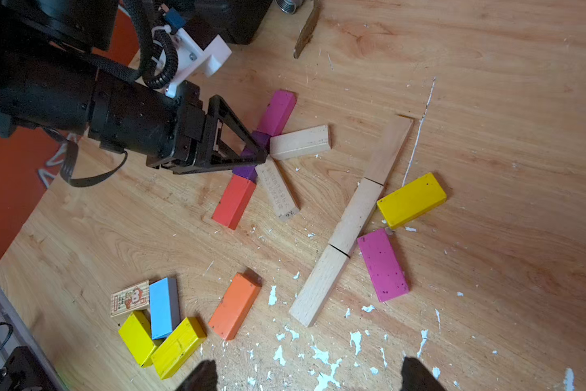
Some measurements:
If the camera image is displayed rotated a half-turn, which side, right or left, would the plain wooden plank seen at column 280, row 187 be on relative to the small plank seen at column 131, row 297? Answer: left
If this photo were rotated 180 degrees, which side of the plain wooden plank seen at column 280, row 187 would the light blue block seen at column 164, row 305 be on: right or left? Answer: right
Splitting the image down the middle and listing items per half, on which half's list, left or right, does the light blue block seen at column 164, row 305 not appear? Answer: right
